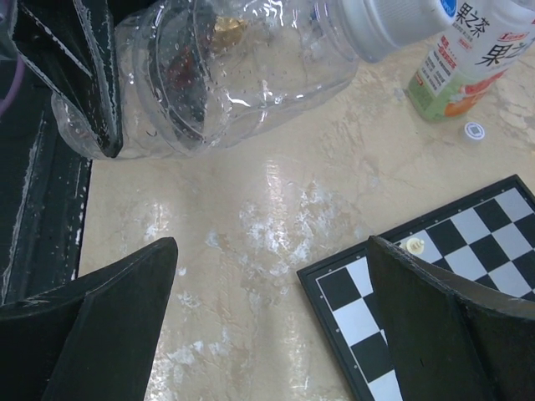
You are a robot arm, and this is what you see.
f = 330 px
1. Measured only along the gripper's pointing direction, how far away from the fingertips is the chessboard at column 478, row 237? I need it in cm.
13.0 centimeters
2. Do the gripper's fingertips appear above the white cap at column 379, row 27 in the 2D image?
no
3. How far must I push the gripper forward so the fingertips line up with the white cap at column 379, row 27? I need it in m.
0.014 meters
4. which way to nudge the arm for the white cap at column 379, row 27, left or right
right
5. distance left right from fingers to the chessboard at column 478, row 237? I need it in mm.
right by 237 millimeters
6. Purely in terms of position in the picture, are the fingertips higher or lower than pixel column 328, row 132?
lower
